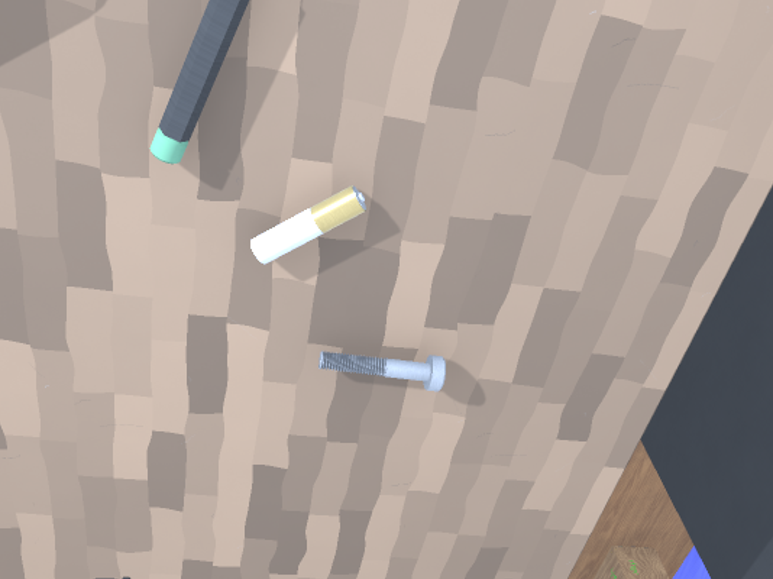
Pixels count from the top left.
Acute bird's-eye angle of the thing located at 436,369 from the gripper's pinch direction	11°
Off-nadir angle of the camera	33°
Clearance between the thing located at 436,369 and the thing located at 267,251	47 millimetres
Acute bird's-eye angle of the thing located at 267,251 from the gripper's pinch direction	29°
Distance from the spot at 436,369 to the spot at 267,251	87 millimetres
